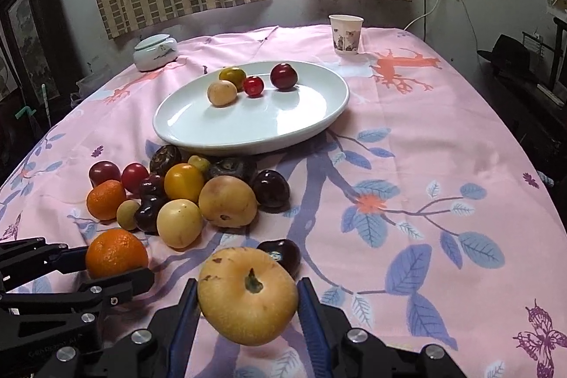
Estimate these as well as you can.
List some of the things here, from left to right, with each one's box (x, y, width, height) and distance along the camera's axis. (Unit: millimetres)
- red cherry tomato: [89, 161, 32, 26]; 269 mm
- red cherry tomato: [121, 163, 28, 31]; 259 mm
- white lidded container: [133, 33, 46, 39]; 603 mm
- white oval plate: [153, 61, 196, 94]; 314 mm
- pale yellow plum: [156, 199, 47, 50]; 197 mm
- yellow tomato: [164, 163, 41, 40]; 228 mm
- pale yellow plum: [207, 80, 31, 27]; 344 mm
- yellow tomato: [218, 67, 29, 25]; 368 mm
- red cherry tomato: [243, 76, 21, 21]; 349 mm
- red cherry tomato: [270, 63, 28, 27]; 344 mm
- paper cup: [329, 14, 34, 40]; 417 mm

